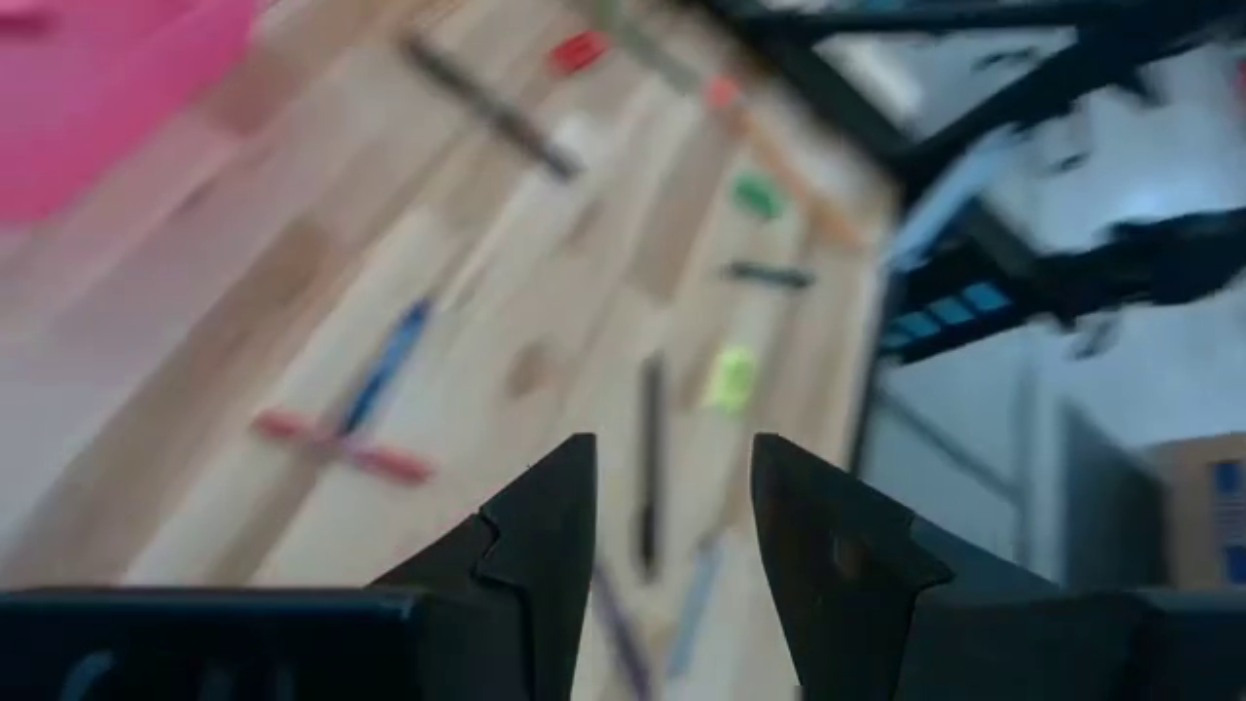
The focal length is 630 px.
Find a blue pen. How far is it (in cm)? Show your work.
Position in the image: (403, 333)
Edge pixels: (342, 435), (427, 300)
Span in pixels = √((427 − 342)² + (435 − 300)²) = 160 px
Actual span ≈ 8.9 cm
Depth = focal length × actual span / span in pixels = 630 × 8.9 / 160 = 35.0 cm
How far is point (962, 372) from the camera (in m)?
2.067
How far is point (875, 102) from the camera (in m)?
0.659
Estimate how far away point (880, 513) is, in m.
0.075
